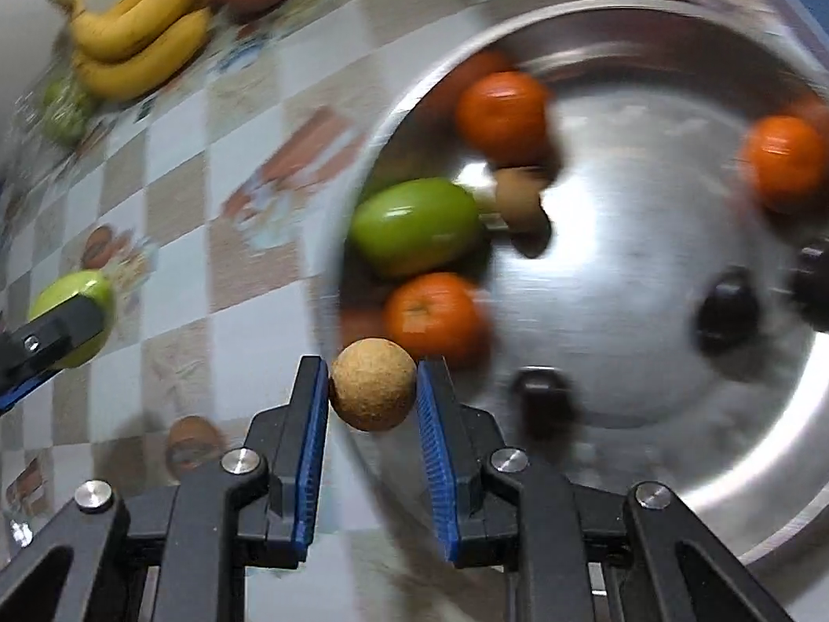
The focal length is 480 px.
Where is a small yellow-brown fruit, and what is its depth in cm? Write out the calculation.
Location: (370, 375)
Edges: (372, 338), (372, 431)
Apparent size = 431 - 338 = 93 px
True size ≈ 2.6 cm
Depth = focal length * true size / apparent size = 480 * 2.6 / 93 = 13.4 cm
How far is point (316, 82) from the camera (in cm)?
29.0
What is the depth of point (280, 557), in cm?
6.4
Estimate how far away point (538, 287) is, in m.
0.19
